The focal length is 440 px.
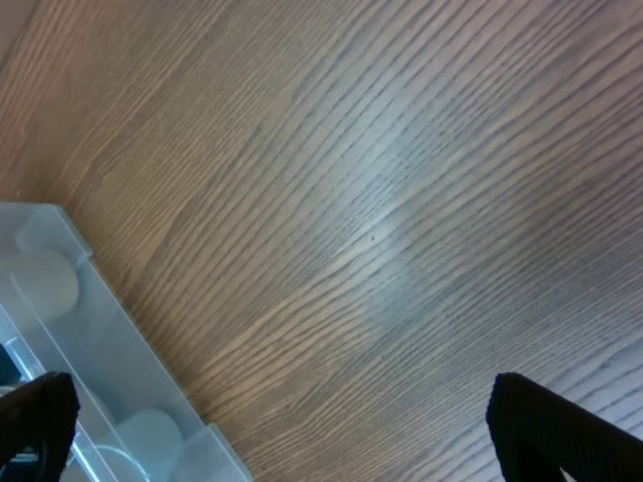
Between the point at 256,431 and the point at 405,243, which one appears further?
the point at 256,431

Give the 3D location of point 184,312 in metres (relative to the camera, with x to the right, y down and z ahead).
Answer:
(-0.128, 0.067, 0.395)

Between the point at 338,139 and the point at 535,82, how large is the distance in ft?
0.438

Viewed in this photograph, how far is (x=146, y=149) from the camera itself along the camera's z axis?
1.248 ft

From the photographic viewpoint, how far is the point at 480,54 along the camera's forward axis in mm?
300

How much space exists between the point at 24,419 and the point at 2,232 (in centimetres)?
34.5

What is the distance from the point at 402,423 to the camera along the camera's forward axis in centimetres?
35.3

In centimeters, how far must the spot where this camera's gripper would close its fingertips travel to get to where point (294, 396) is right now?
29.9

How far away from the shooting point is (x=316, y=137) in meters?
0.337

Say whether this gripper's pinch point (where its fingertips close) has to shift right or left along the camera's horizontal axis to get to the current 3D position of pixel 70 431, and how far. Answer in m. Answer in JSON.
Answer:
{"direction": "left", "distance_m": 0.044}

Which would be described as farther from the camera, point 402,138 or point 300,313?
point 300,313

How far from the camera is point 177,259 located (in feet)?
1.273

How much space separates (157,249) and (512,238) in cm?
29.4

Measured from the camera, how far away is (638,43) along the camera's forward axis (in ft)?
0.909

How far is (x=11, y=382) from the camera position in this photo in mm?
428

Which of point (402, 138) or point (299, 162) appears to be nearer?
point (402, 138)

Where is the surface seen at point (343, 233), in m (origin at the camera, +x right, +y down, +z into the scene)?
(0.016, -0.006, 0.343)

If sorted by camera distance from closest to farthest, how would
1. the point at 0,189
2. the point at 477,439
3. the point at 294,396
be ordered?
the point at 477,439
the point at 294,396
the point at 0,189

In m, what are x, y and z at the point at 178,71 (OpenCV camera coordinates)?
(-0.122, -0.145, 0.360)

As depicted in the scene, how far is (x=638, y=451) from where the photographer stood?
0.065 meters

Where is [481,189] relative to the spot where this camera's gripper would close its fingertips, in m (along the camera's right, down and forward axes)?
(0.119, -0.070, 0.217)

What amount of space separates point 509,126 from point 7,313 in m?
0.369

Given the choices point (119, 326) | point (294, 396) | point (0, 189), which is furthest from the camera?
point (0, 189)

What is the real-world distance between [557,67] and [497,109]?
0.134ft

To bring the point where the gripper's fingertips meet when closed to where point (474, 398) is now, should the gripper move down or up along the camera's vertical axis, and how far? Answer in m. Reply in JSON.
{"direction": "down", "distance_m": 0.082}

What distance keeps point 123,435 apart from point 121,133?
260mm

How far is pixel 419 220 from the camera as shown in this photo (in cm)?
32.6
